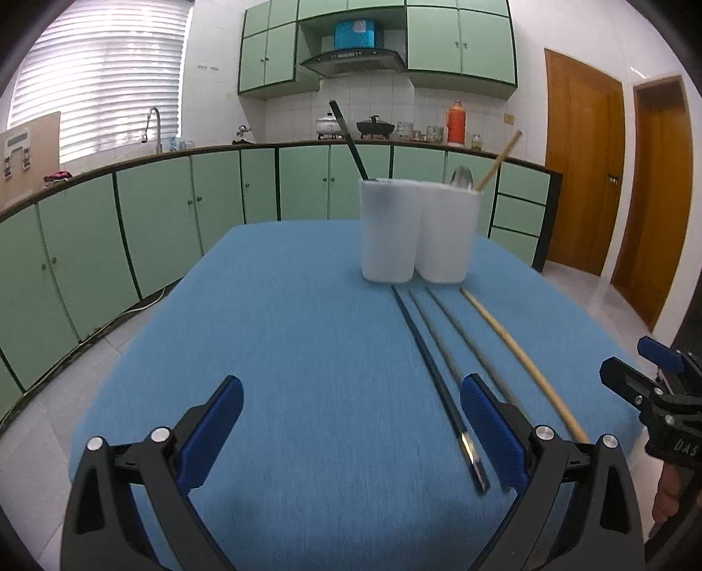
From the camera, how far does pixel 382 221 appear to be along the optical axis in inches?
11.60

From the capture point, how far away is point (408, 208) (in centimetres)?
28.9

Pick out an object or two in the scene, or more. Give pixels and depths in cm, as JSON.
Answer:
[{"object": "white two-cup holder", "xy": [418, 233], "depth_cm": 31.4}, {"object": "blue tabletop", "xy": [273, 334], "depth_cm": 23.4}]

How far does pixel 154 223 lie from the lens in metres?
1.109

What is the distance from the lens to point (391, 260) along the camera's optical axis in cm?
31.7

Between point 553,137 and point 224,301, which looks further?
point 553,137

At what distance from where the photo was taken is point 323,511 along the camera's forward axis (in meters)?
0.103

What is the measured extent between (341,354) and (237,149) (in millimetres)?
1837

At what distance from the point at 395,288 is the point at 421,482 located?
9.00 inches

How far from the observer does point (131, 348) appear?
7.79 inches

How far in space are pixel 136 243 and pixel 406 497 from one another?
148.3 cm

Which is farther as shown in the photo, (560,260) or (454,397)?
(560,260)

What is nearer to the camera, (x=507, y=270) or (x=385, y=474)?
(x=385, y=474)

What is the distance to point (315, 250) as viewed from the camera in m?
0.423

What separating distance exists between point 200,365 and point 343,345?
4.89 inches

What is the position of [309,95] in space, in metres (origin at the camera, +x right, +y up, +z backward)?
(-0.400, 1.851, -2.131)

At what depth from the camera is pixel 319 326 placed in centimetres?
24.8

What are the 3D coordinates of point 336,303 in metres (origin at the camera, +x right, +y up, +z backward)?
(-0.015, -0.019, -0.286)
